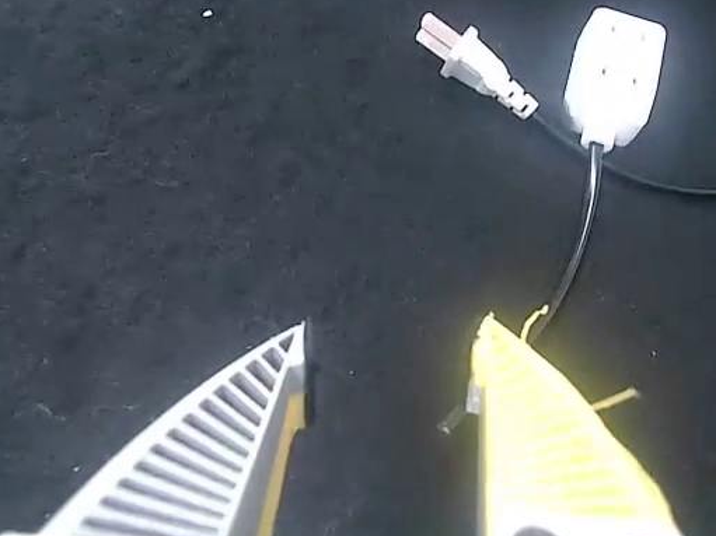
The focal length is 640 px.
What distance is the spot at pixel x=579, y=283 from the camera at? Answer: 22.6 centimetres
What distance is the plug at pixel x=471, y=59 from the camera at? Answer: 24.7 centimetres
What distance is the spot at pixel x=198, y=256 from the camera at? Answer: 21.7 centimetres
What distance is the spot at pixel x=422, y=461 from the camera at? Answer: 19.5 centimetres
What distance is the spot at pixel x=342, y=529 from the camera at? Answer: 18.5 centimetres
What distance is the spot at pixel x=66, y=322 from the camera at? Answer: 20.3 centimetres
